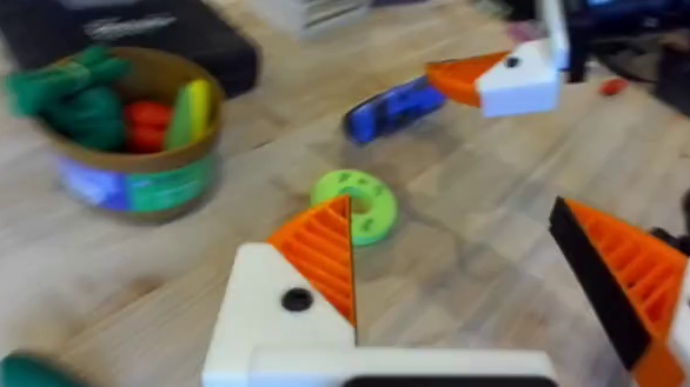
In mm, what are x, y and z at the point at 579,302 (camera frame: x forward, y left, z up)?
(450, -250, -116)

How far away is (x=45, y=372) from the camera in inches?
10.84

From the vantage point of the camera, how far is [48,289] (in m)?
0.332

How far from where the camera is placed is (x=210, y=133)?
1.114 feet

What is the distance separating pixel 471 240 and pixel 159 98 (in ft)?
1.155

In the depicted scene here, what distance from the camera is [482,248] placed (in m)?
0.465

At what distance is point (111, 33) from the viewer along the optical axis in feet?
1.478

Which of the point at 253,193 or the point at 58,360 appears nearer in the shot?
the point at 58,360

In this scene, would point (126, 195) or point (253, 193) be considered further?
point (253, 193)

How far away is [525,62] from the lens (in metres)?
0.302

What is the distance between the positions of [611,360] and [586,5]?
33.1 cm

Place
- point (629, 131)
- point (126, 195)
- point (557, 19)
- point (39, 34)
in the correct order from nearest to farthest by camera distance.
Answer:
point (557, 19) → point (126, 195) → point (39, 34) → point (629, 131)

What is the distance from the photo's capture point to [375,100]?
529 mm

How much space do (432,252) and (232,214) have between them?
0.677 feet

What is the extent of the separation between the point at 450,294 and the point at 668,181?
465 millimetres

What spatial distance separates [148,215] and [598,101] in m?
0.756

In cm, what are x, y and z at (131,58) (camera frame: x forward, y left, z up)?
(38.1, 18.7, 11.9)

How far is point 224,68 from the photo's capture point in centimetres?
48.5

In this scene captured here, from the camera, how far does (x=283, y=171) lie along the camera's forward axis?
46.8 centimetres

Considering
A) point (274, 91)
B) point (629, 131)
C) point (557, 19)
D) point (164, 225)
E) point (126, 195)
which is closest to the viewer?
point (557, 19)

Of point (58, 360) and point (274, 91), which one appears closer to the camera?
point (58, 360)

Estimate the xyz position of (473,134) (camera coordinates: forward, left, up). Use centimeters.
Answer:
(59.9, -18.1, 8.3)

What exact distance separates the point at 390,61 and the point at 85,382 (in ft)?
1.851
